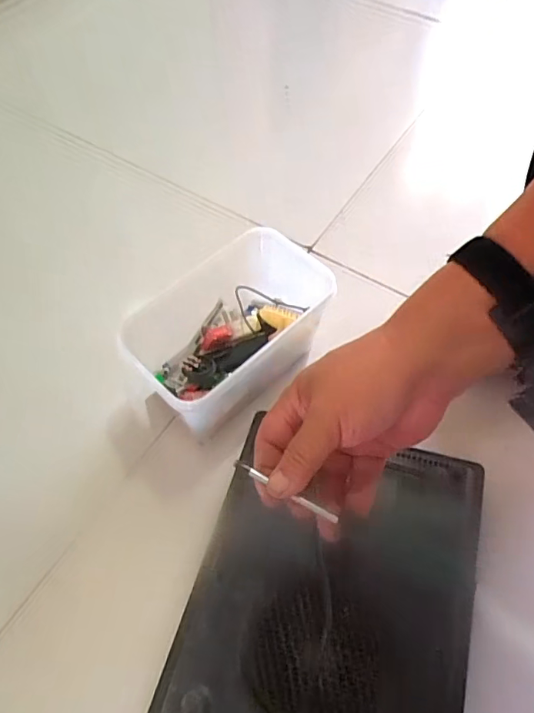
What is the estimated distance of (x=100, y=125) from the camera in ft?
4.851

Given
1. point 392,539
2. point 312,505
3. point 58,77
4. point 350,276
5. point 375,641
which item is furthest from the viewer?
point 58,77

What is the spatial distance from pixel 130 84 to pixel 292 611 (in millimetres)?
1518

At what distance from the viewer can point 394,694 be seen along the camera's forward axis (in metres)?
0.437

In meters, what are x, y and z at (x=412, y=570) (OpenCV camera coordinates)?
(0.149, 0.219, 0.502)

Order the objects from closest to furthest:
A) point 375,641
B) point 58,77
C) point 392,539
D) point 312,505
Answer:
point 312,505 → point 375,641 → point 392,539 → point 58,77

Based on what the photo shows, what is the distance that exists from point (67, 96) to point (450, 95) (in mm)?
1126

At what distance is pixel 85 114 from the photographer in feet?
4.741

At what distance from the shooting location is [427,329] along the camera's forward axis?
0.282 m

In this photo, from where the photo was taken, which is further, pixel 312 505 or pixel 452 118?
pixel 452 118

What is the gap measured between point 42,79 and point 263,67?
72.7 cm

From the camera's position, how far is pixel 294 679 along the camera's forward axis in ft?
1.425

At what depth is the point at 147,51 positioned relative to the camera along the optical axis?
1464 millimetres

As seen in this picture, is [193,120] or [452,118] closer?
[452,118]

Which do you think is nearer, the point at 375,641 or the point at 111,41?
the point at 375,641

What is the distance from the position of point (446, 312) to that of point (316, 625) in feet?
1.107

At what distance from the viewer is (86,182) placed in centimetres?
97.8

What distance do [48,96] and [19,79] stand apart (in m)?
0.080

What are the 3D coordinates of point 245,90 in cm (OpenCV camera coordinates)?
(-7.3, -91.8, 169.5)

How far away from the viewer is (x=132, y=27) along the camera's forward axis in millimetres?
1413

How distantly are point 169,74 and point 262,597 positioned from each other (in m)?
1.543

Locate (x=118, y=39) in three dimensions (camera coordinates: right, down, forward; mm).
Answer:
(-422, -898, 1392)

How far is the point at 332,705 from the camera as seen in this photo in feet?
1.374
